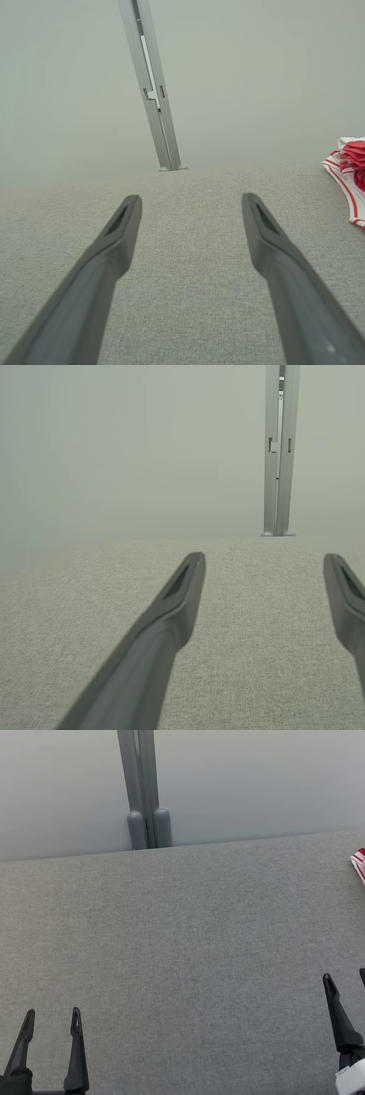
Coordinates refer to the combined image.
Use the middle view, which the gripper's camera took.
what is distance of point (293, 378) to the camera 644 millimetres.
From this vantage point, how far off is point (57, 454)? 817 millimetres.
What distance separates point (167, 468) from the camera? 791 millimetres.
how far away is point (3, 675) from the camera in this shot 301 millimetres.
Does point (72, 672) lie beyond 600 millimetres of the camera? No.
